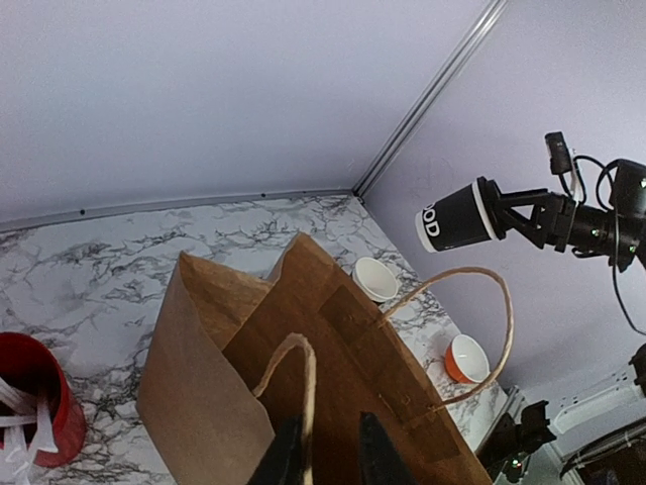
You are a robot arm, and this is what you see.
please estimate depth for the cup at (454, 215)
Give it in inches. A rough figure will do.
That's 16 inches.
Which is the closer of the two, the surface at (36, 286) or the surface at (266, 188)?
The surface at (36, 286), it seems.
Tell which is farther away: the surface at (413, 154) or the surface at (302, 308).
The surface at (413, 154).
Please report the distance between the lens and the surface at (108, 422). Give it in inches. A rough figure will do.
Around 13 inches.
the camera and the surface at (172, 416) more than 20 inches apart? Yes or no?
No
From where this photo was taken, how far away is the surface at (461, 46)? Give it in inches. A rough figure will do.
Around 28 inches.
